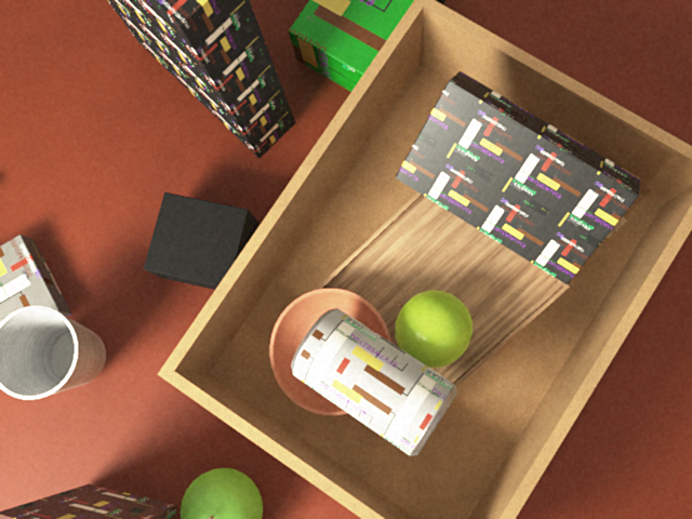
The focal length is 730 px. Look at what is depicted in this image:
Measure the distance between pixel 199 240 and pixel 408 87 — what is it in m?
0.266

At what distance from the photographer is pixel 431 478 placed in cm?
68.9

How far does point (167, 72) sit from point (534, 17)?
1.281 feet

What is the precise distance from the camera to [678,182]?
654 millimetres

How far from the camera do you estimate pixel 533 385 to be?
0.697 metres

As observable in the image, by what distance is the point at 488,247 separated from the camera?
25.65 inches

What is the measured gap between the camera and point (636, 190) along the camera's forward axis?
563 mm

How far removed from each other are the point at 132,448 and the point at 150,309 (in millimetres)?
136

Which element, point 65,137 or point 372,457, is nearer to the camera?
point 372,457

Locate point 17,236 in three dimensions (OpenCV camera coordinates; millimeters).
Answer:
(-326, -23, 731)

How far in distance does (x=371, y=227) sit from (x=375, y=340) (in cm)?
18.0

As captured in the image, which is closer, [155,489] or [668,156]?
[668,156]

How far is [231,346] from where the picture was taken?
723 mm

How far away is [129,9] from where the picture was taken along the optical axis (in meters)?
0.622

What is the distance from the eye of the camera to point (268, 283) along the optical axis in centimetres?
72.4

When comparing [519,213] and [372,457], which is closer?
[519,213]

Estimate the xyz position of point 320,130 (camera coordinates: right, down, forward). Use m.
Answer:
(-0.026, -0.133, 0.758)

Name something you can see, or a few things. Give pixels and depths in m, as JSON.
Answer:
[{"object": "cup", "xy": [47, 354], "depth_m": 0.725}, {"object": "can", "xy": [373, 380], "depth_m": 0.561}, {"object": "box", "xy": [517, 177], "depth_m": 0.587}]
